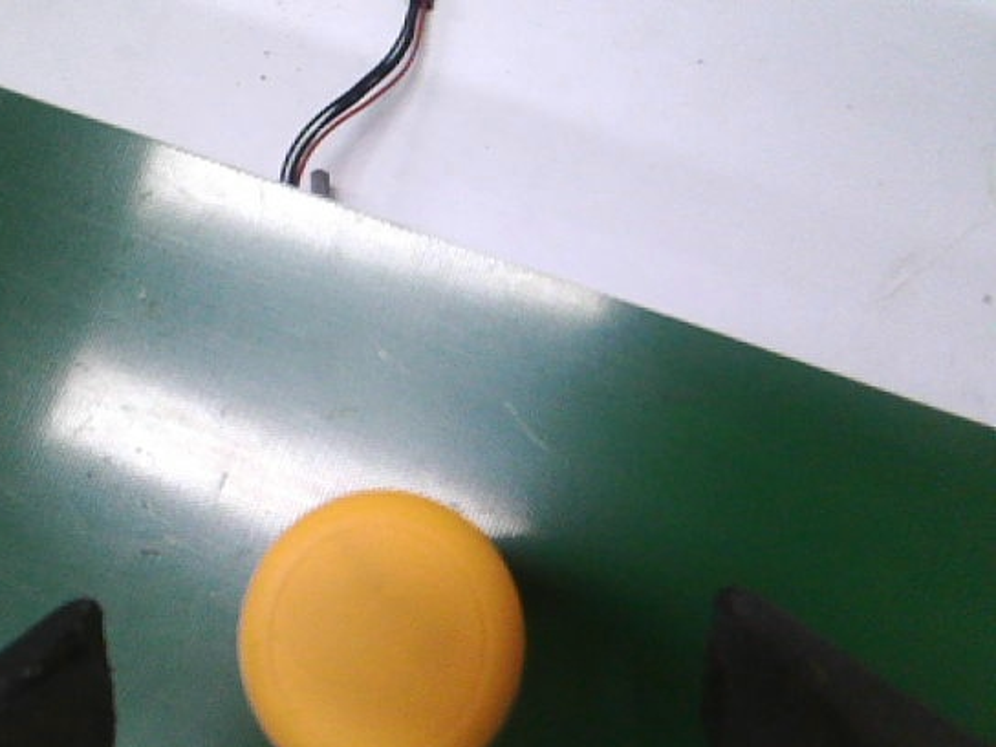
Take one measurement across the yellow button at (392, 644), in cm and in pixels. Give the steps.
Real span ≈ 3.8 cm
Edge pixels: (238, 644), (522, 644)
Span in the image = 522 - 238 = 284 px
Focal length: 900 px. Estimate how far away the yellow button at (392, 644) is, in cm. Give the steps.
Distance from the camera = focal length · real span / span in the image = 900 · 3.8 / 284 = 12.0 cm
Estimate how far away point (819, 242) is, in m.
0.266
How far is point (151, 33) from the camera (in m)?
0.293
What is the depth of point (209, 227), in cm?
20.8
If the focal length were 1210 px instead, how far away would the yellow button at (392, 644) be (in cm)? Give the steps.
Distance from the camera = focal length · real span / span in the image = 1210 · 3.8 / 284 = 16.2 cm
